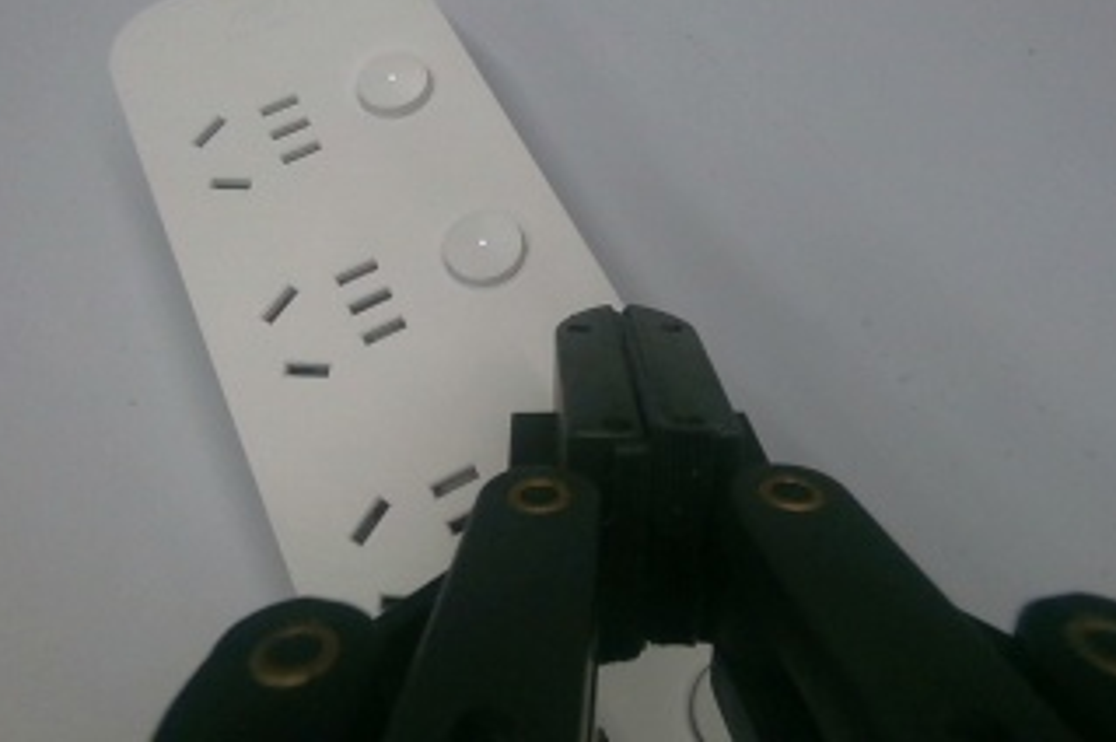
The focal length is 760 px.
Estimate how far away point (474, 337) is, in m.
0.129
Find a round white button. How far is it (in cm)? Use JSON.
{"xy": [484, 246], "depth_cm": 13.5}
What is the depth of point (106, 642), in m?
0.140
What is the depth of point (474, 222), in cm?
13.7
